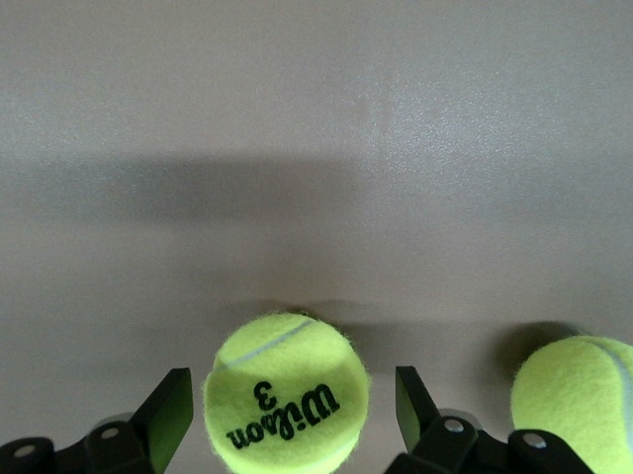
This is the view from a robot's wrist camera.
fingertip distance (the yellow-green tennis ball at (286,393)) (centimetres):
3
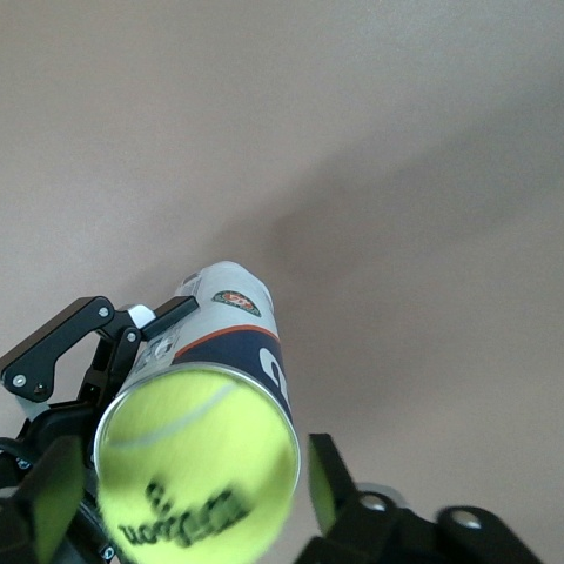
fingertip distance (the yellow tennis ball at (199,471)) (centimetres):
2
